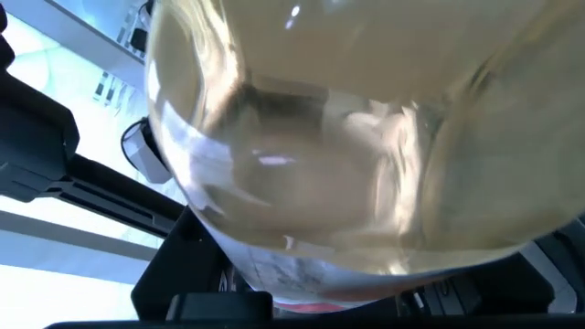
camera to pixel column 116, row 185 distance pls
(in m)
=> 0.299m
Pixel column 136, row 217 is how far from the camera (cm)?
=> 31.4cm
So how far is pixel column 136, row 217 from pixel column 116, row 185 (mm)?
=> 39mm
